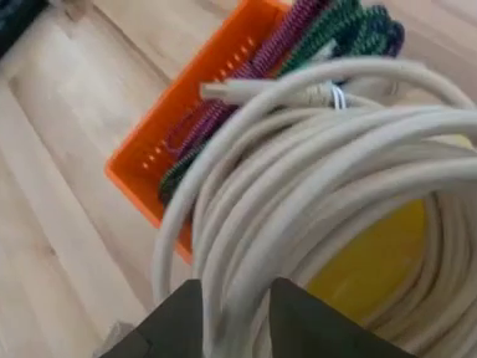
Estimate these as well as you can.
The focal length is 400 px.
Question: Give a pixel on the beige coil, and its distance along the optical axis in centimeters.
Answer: 239,269, 10.9 cm

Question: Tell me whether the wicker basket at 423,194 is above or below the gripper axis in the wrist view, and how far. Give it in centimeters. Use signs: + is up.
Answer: wicker basket not visible

